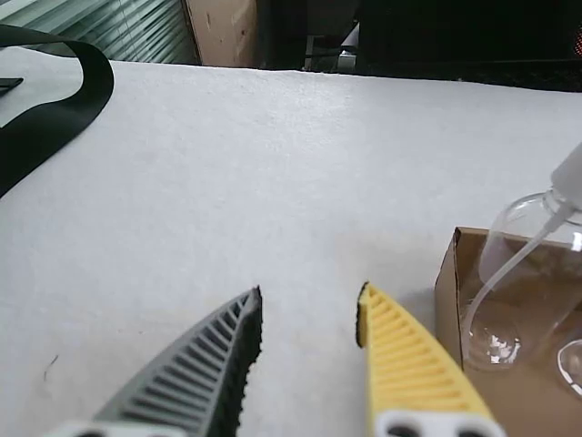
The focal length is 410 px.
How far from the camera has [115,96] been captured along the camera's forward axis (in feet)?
1.48

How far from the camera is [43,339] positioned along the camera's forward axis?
9.86 inches

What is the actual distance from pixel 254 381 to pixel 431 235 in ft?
0.54

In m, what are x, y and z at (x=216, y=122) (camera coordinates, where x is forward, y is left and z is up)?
(0.412, 0.075, 0.097)

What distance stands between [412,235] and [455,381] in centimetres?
22.0

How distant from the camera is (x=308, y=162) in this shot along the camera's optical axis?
0.36 meters

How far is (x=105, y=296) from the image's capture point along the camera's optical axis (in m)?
0.27

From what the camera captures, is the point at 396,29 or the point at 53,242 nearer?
the point at 53,242

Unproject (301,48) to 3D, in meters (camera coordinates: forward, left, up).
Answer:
(1.716, -0.042, 0.710)

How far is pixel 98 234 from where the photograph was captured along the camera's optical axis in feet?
1.02

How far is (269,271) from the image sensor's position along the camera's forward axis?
283mm

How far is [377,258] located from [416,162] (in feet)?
0.38

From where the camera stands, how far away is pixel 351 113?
418 millimetres

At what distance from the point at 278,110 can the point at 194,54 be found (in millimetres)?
711

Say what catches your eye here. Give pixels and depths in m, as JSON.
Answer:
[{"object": "box wall", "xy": [450, 274], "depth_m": 0.221}, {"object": "black strap", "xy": [55, 109], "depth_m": 0.399}]

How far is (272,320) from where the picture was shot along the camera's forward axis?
256 millimetres

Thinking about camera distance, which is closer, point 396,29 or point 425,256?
point 425,256

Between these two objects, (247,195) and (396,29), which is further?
(396,29)
